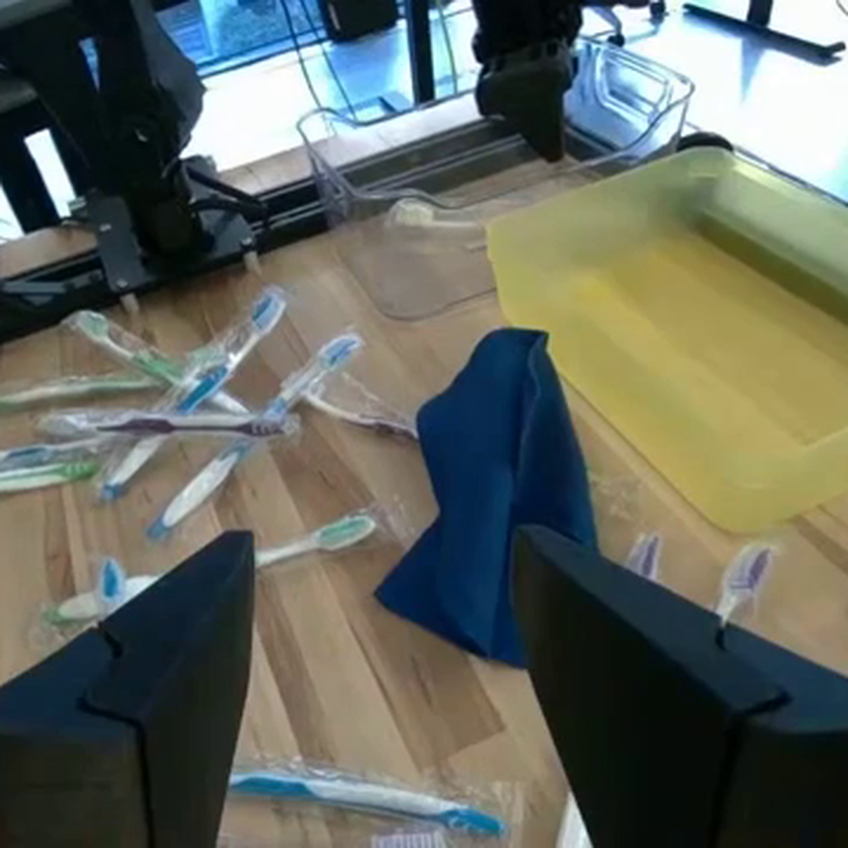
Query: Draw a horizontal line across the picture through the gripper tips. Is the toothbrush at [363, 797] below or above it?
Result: Below
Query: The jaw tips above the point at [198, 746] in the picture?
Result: Yes
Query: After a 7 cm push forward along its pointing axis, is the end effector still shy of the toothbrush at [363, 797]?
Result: Yes
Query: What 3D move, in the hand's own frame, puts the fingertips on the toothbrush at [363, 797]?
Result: 0.5 cm to the right, then 19.9 cm down, then 14.4 cm forward
